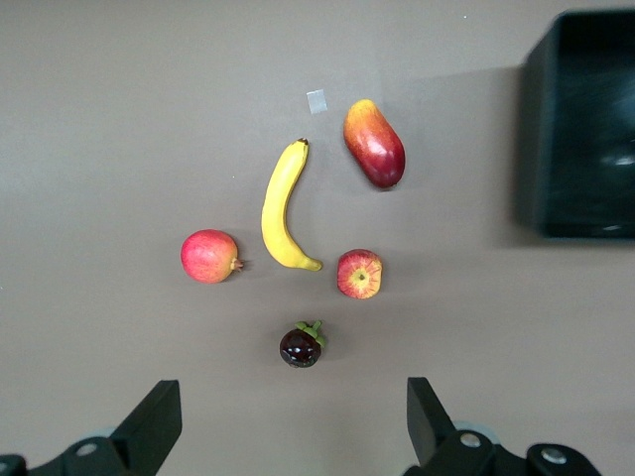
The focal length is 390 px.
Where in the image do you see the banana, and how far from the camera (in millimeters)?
(281, 208), 535 millimeters

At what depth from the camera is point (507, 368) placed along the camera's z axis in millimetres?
595

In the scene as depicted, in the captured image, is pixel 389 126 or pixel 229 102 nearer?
pixel 389 126

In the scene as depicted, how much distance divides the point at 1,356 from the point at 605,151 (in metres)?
0.986

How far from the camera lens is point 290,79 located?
21.14 inches

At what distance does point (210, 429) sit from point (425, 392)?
61.3 centimetres

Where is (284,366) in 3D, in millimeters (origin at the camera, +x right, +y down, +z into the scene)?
(-58, 198, 614)

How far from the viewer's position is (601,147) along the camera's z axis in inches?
20.89

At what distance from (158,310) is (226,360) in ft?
0.441

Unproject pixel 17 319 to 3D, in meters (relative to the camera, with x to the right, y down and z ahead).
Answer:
(-0.495, 0.126, 0.622)

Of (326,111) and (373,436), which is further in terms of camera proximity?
(373,436)

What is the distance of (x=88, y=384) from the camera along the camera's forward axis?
637 mm

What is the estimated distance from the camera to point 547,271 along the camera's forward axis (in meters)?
0.565

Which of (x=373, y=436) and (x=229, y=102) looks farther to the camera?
(x=373, y=436)

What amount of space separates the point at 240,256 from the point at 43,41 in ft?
1.357

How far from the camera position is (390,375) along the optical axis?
607 millimetres

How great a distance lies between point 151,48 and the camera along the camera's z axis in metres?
0.538

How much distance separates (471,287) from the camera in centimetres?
57.5
